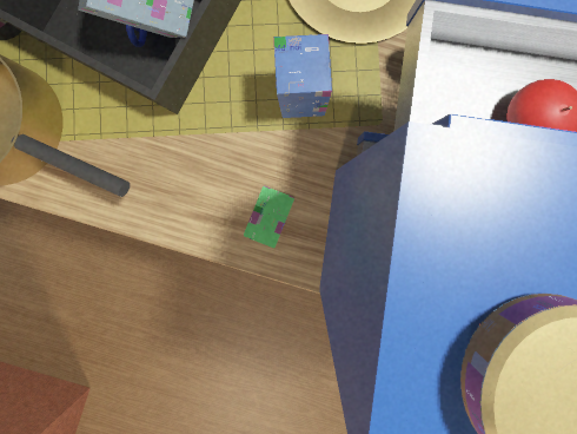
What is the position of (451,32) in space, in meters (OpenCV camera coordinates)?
(0.147, -0.165, 0.408)

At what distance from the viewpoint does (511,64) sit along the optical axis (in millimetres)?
429

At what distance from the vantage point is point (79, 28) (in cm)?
75.7

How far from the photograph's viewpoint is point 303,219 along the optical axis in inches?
30.14

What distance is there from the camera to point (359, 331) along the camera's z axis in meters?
0.315

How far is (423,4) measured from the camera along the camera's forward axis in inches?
14.69

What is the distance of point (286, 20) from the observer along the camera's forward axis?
750 millimetres

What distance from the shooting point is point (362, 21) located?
29.01 inches

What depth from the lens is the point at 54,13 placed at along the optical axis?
2.482 ft

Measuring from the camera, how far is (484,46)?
42.9 centimetres
